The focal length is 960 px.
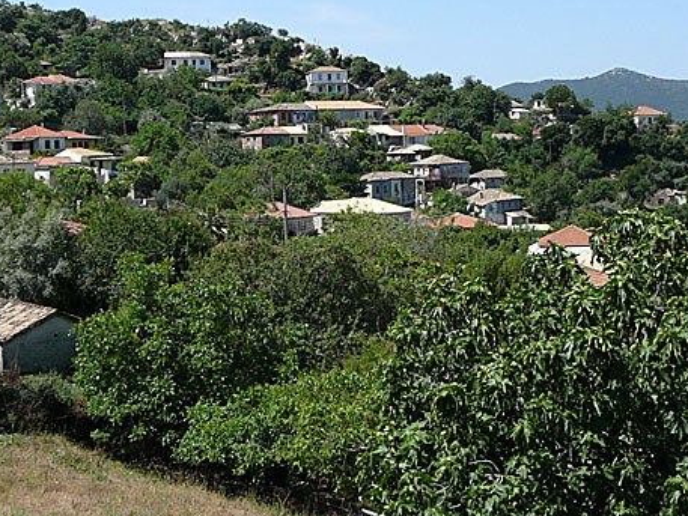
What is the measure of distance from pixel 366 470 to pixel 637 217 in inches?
168

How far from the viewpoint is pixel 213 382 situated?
68.5 feet

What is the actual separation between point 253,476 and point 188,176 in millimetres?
50521

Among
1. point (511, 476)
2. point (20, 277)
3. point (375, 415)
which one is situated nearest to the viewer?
point (511, 476)

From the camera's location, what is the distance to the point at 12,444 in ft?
67.8

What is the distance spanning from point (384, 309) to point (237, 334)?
7339 mm

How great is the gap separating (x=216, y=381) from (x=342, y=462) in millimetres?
4526

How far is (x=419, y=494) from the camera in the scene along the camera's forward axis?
10.2m

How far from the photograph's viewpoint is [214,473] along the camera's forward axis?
21.1m

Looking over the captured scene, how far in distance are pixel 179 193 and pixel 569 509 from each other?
190 feet

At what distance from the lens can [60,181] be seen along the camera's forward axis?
53833mm

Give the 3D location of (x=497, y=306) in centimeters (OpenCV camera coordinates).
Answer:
(184, 57, 1179)

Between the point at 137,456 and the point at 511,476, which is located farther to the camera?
the point at 137,456

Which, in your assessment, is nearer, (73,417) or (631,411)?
(631,411)

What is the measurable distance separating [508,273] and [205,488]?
1428 cm

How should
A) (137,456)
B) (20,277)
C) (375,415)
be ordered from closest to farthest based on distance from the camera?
(375,415)
(137,456)
(20,277)

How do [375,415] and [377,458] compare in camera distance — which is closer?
[377,458]

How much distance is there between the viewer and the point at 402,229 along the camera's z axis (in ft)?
104

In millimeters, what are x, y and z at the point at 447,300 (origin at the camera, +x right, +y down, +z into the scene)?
(1186, 481, 11231)

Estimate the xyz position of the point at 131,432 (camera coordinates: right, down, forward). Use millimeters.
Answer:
(-4619, 3795, 20810)

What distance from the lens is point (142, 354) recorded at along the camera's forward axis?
2091 centimetres

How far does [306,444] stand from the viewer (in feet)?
56.6

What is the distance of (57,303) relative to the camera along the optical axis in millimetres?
30170
